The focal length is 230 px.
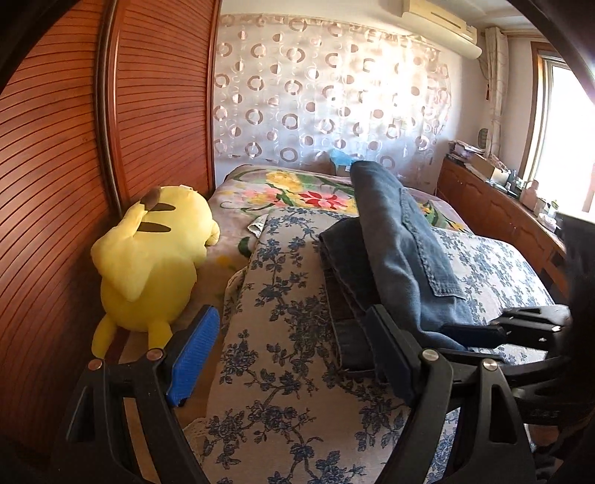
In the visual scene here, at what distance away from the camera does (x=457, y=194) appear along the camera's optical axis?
5.325 feet

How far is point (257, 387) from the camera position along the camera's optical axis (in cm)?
16.3

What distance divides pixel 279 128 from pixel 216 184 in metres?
0.778

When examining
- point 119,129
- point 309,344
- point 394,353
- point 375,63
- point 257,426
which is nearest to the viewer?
point 394,353

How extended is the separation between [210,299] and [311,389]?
365mm

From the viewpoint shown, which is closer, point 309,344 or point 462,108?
point 309,344

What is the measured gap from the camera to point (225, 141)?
1812 millimetres

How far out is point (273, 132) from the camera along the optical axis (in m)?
1.773

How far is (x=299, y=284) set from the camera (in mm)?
264

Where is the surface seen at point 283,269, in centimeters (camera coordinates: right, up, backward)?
(-0.9, -2.4, -28.1)

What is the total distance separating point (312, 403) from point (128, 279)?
35.6 cm

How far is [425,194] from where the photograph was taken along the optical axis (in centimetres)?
134.0

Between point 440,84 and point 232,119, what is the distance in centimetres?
192.8

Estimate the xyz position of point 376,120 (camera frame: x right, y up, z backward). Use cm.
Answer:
(73.7, 111.9, -165.1)

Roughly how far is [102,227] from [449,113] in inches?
100.21

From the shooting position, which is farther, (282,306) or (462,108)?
(462,108)

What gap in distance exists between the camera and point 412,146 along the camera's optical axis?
173.1cm

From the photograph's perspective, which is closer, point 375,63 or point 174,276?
point 174,276

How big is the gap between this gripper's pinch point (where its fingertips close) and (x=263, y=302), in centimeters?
11.3

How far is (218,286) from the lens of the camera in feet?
1.663

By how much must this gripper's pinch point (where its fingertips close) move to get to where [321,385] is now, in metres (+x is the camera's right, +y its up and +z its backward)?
(0.026, -0.079, -0.038)

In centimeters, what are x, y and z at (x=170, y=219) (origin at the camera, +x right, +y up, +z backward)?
(-27.6, 7.2, -47.2)

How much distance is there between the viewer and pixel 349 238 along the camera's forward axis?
10.00 inches

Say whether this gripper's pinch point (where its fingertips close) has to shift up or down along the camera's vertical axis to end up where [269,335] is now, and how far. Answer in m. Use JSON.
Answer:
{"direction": "down", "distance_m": 0.045}

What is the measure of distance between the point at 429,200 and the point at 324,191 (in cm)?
74.1

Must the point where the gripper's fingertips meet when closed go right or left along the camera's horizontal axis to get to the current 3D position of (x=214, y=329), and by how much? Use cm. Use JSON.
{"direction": "left", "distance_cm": 3.8}

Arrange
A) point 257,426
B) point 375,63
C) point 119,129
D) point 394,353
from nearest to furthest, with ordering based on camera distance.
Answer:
point 394,353 < point 257,426 < point 119,129 < point 375,63
